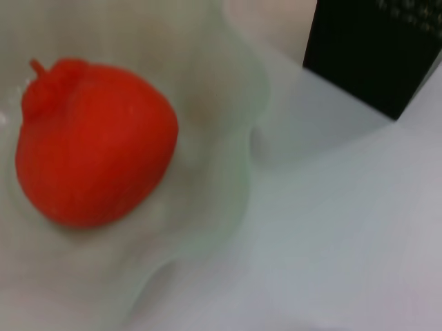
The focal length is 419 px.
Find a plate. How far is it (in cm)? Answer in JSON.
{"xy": [228, 194], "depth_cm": 25.6}
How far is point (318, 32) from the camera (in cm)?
26.1
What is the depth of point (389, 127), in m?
0.275
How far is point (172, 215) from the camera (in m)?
0.249
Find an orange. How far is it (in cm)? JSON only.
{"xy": [93, 141], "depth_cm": 19.9}
